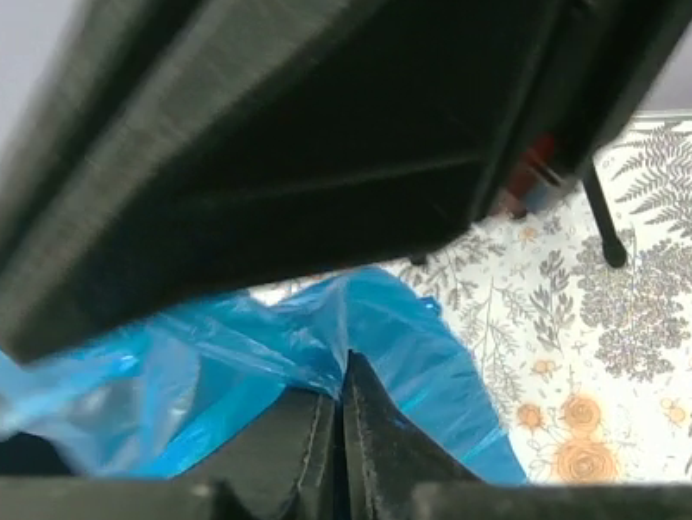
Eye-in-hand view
Point (396, 82) sits 9 centimeters from the camera.
The depth of point (308, 363) is 13 centimeters.
The range from the camera to point (214, 180) is 9 centimeters.
Going straight from point (396, 82) to point (656, 14) covers 4 centimeters.
Point (610, 2) has a depth from the camera of 9 centimeters.
Looking through the camera, point (275, 239) is about 11 centimeters away.
